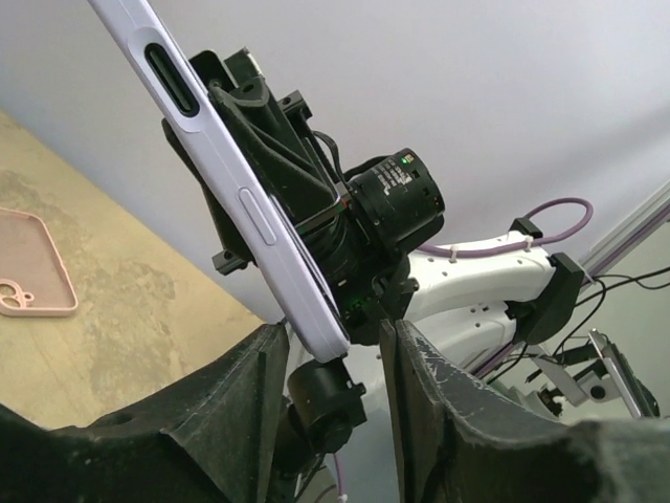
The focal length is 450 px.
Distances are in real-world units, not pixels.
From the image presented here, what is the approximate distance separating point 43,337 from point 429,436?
48.2 cm

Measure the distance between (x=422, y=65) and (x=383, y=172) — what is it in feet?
1.33

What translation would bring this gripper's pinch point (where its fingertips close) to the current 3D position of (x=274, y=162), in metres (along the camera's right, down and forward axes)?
(-0.025, -0.063, 0.039)

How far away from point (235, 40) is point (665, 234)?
29.42 inches

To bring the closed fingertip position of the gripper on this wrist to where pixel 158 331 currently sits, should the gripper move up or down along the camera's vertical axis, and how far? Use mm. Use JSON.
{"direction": "down", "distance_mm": 73}

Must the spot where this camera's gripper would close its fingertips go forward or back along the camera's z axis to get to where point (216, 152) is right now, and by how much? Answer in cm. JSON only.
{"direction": "back", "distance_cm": 2.8}

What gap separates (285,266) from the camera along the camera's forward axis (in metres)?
0.13

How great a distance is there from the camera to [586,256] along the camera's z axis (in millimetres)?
705

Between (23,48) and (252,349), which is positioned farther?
(23,48)

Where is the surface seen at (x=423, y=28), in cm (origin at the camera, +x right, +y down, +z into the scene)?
(12.6, -31.4, 62.9)

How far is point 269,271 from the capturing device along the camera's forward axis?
129 millimetres

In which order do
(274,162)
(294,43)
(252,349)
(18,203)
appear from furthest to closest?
(294,43)
(18,203)
(274,162)
(252,349)

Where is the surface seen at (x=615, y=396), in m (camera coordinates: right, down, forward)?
(0.465, 0.241, 0.712)

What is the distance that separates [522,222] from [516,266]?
82 millimetres

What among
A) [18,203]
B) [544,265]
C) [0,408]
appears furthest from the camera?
[18,203]

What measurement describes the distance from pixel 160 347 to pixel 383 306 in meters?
0.33

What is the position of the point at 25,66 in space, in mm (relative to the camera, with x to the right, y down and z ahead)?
(-461, -276, 696)

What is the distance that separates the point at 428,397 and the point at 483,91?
65.6 centimetres

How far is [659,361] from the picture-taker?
241.4 centimetres

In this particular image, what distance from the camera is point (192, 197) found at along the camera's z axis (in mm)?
739

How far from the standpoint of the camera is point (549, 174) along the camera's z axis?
679mm

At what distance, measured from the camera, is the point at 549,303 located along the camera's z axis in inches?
18.12

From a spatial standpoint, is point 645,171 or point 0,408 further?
point 645,171

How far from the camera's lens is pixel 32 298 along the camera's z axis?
0.47 metres

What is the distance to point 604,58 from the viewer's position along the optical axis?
0.62 m

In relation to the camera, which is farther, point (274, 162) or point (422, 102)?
point (422, 102)

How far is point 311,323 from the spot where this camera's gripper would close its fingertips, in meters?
0.02
